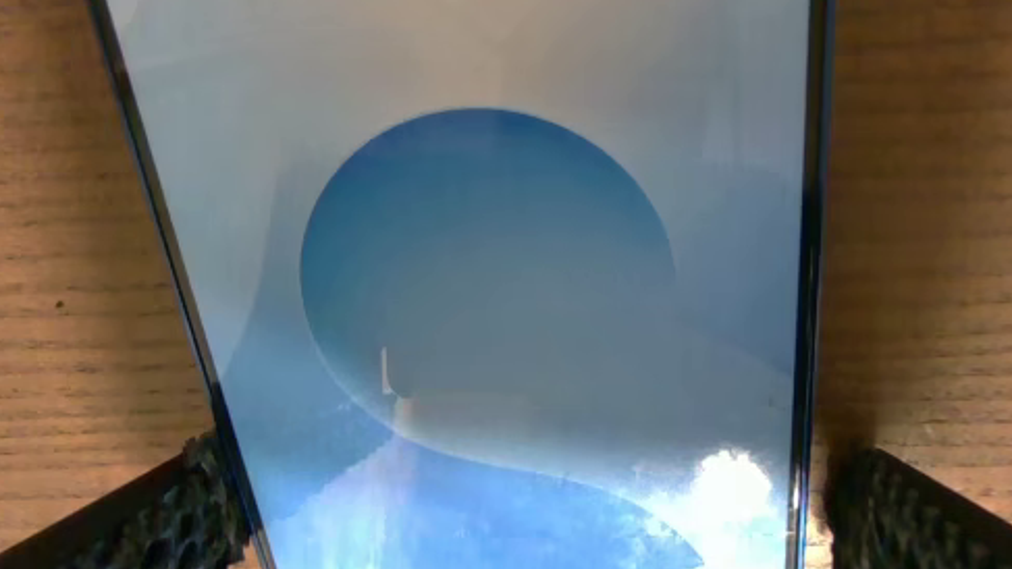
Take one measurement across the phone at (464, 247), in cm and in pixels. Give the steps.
True span ≈ 8.1 cm
Edge pixels: (167, 247), (817, 247)
Apparent span = 817 - 167 = 650 px
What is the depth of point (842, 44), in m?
0.075
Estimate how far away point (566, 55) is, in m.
0.073
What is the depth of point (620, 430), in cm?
8.9
